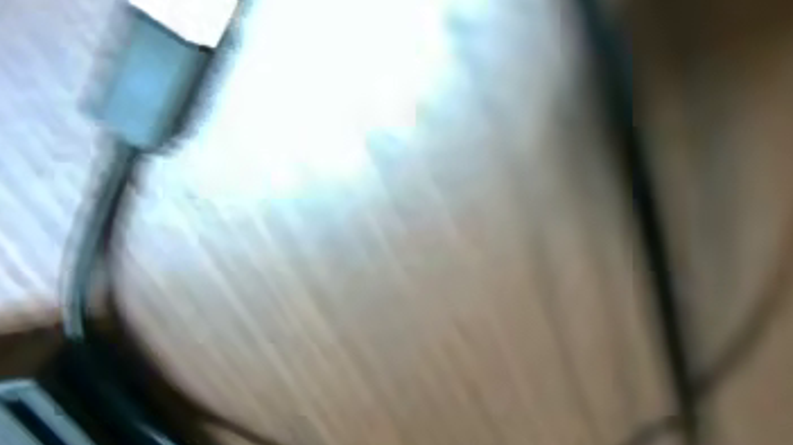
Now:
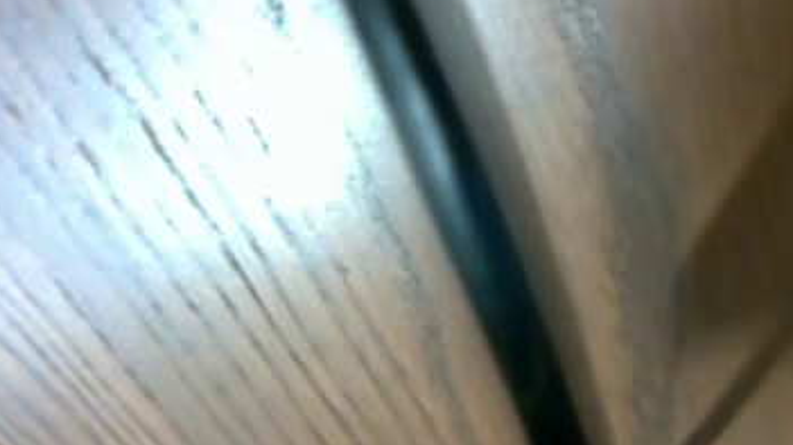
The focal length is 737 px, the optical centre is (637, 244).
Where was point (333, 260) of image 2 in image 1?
[478, 208]
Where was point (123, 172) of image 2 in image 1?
[333, 140]
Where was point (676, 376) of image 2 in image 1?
[727, 302]
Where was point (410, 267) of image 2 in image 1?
[535, 214]
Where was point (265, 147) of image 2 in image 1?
[440, 124]
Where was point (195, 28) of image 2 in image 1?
[401, 39]
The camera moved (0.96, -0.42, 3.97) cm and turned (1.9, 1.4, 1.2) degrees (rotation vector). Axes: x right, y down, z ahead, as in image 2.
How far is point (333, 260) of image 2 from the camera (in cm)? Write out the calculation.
Match in image 1: (478, 208)
Lens distortion: small
With the camera's turn undone = (478, 208) rotated by (-1.9, -1.4, -1.2) degrees = (459, 236)
Parallax in x = 459 - 333 = 126 px
Pixels from centre = 459 - 637 = -178 px
Depth = (focal length * move right - pixels from centre * move ahead) / parallax = (737 * 0.96 - (-178) * 3.97) / 126 = (707.52 - (-706.66)) / 126 = 1414.18 / 126 = 11.2 cm
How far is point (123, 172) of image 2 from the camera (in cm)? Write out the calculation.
Match in image 1: (333, 140)
Lens distortion: small
With the camera's turn undone = (333, 140) rotated by (-1.9, -1.4, -1.2) degrees = (311, 170)
Parallax in x = 311 - 123 = 188 px
Pixels from centre = 311 - 637 = -326 px
Depth = (focal length * move right - pixels from centre * move ahead) / parallax = (737 * 0.96 - (-326) * 3.97) / 188 = (707.52 - (-1294.22)) / 188 = 2001.74 / 188 = 10.6 cm
